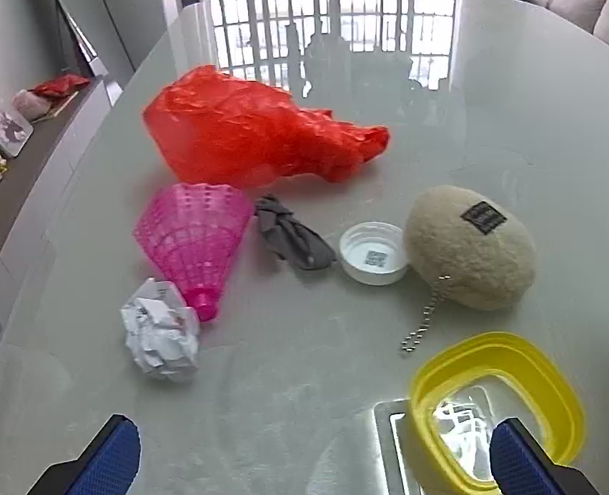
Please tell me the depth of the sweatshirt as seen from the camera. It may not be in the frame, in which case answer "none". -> none
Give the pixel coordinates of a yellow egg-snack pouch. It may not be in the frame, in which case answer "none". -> none
